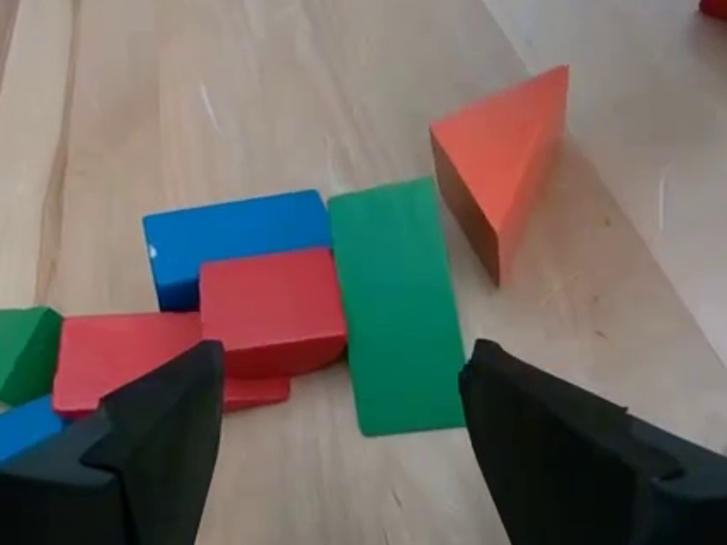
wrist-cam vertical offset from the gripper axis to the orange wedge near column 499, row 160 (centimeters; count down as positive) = -3
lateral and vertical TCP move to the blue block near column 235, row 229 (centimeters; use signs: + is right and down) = (-3, 0)
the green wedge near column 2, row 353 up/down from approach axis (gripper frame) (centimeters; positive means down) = 3
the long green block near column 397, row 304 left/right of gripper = right
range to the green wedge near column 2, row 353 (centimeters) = 17
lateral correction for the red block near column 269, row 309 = left
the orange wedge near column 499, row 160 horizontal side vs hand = right
